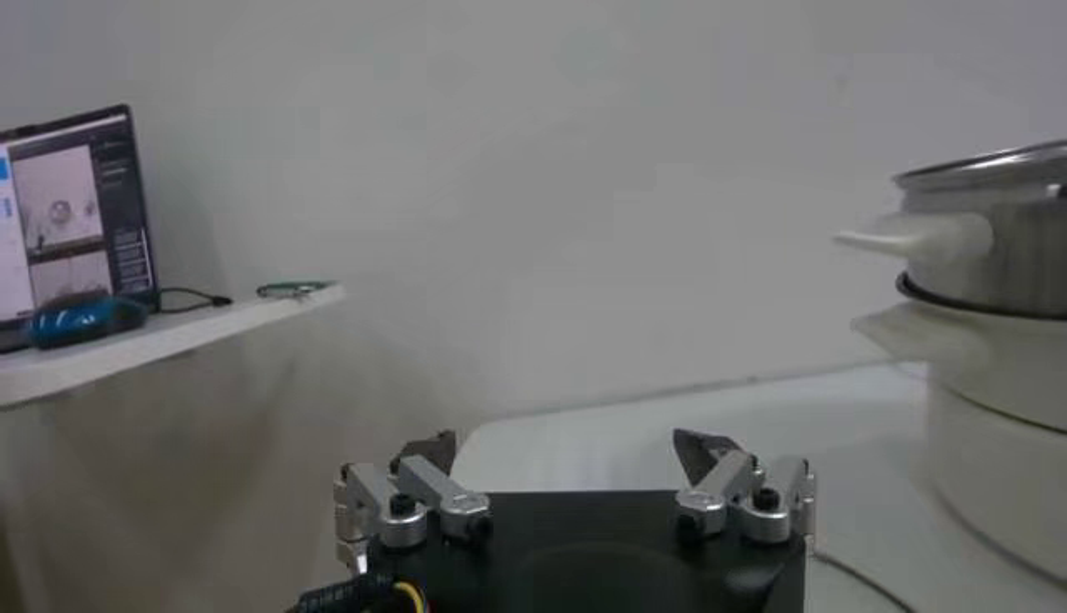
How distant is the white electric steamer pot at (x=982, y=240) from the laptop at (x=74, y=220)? 0.893 m
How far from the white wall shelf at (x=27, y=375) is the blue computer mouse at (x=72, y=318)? 0.150 m
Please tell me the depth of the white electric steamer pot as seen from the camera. 0.269 m
